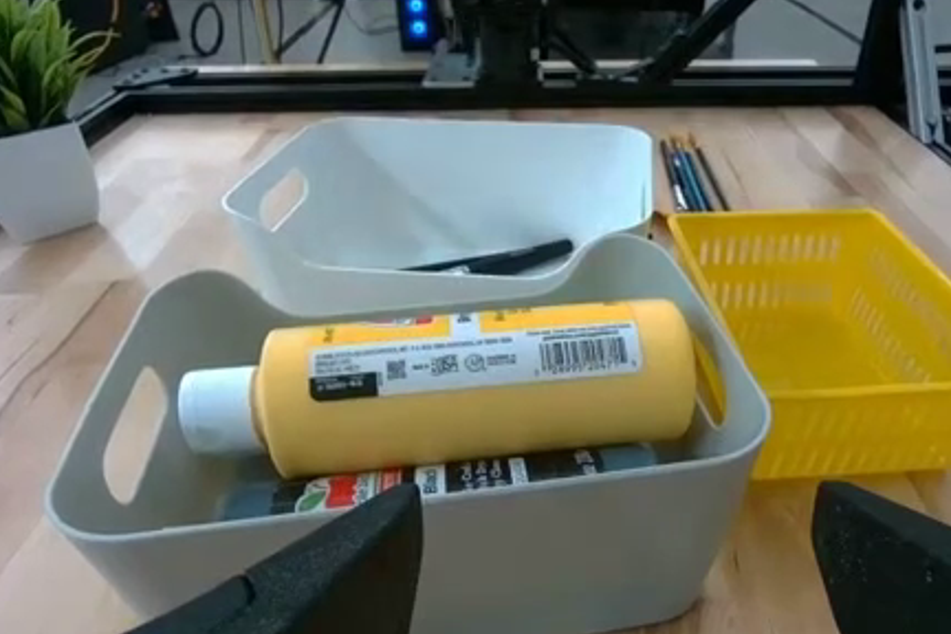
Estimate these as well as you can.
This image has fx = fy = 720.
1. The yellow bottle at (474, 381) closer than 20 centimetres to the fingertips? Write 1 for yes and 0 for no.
1
